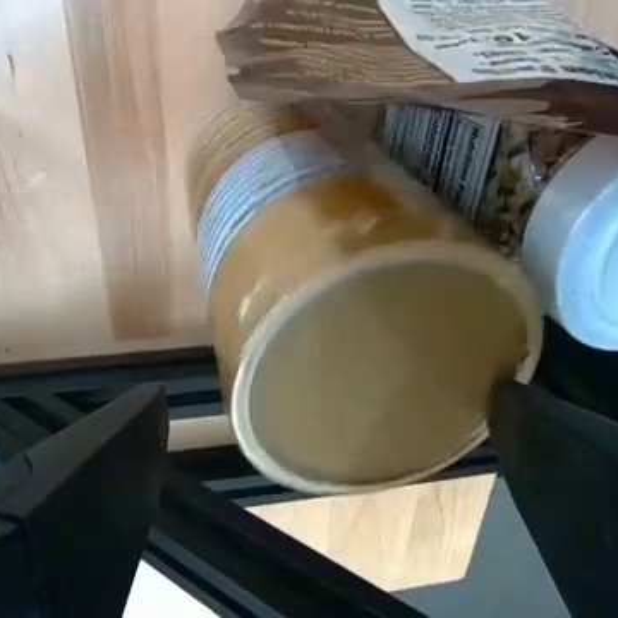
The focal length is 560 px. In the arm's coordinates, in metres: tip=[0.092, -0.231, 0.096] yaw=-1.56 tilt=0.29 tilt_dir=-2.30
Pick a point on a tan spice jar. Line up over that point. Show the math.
Tan spice jar: pixel (375, 315)
Spot straight below the gripper: (321, 411)
Offset right in the image ≈ 0.004 m
Offset up in the image ≈ 0.026 m
Image right, in the arm's axes = (cos(yaw), sin(yaw)) = (cos(-1.56), sin(-1.56)) = (0.011, -1.000)
Image up, in the arm's axes = (-sin(yaw), cos(yaw)) = (1.000, 0.011)
Move = offset right × image right + offset up × image up = 0.004 × (0.011, -1.000) + 0.026 × (1.000, 0.011) = (0.026, -0.004) m
Target = tip + move = (0.092, -0.231) + (0.026, -0.004) = (0.118, -0.235) m
Length of the move = √(0.026² + (-0.004)²) = 0.026 m
Already lined up (within 0.02 m)? 0.026 ≥ 0.02, so no
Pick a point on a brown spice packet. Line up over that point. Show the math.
Brown spice packet: pixel (496, 59)
Spot straight below the gripper: (321, 411)
Offset right in the image ≈ 0.026 m
Offset up in the image ≈ 0.063 m
Image right, in the arm's axes = (cos(yaw), sin(yaw)) = (cos(-1.56), sin(-1.56)) = (0.011, -1.000)
Image up, in the arm's axes = (-sin(yaw), cos(yaw)) = (1.000, 0.011)
Move = offset right × image right + offset up × image up = 0.026 × (0.011, -1.000) + 0.063 × (1.000, 0.011) = (0.063, -0.025) m
Target = tip + move = (0.092, -0.231) + (0.063, -0.025) = (0.155, -0.256) m
Length of the move = √(0.063² + (-0.025)²) = 0.068 m
Already lined up (within 0.02 m)? 0.068 ≥ 0.02, so no
